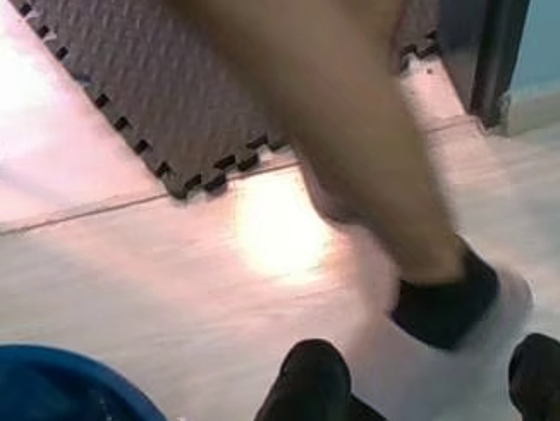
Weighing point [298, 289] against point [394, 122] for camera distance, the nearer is point [394, 122].
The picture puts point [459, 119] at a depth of 881 millimetres.
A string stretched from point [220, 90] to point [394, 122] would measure 450 millimetres.
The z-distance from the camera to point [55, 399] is 532 millimetres.
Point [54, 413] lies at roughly 552 millimetres from the camera.
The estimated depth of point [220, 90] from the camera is 903 millimetres.
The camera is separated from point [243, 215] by 824 millimetres.
